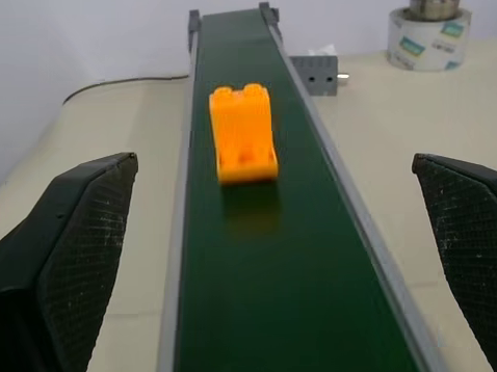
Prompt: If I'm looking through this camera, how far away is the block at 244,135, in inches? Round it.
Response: About 8 inches.

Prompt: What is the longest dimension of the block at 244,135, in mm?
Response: I'd put the block at 244,135 at 46 millimeters.

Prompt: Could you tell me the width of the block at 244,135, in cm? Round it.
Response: I'd put it at 3 centimeters.

